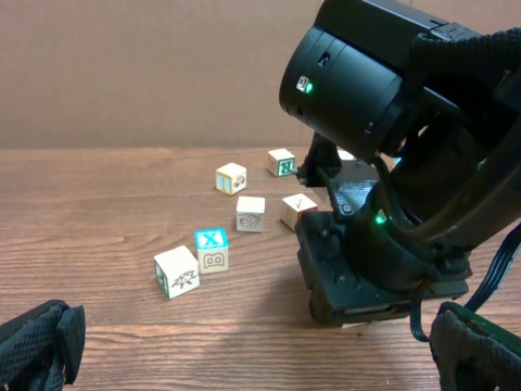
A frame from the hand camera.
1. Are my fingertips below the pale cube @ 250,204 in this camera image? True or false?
true
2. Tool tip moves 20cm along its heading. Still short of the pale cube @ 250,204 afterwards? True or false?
true
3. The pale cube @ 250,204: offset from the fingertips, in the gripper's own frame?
right 0.6cm, down 11.2cm, forward 28.5cm
